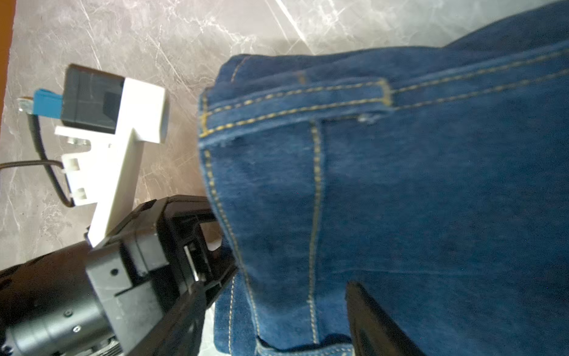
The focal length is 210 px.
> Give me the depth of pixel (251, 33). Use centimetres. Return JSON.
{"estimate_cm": 18.2}
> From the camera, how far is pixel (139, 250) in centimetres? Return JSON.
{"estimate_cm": 9.1}
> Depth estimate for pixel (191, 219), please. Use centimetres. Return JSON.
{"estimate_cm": 12.1}
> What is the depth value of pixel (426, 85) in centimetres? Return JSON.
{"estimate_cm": 8.2}
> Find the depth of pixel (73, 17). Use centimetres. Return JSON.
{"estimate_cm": 25.6}
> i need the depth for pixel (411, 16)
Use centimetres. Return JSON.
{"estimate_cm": 14.8}
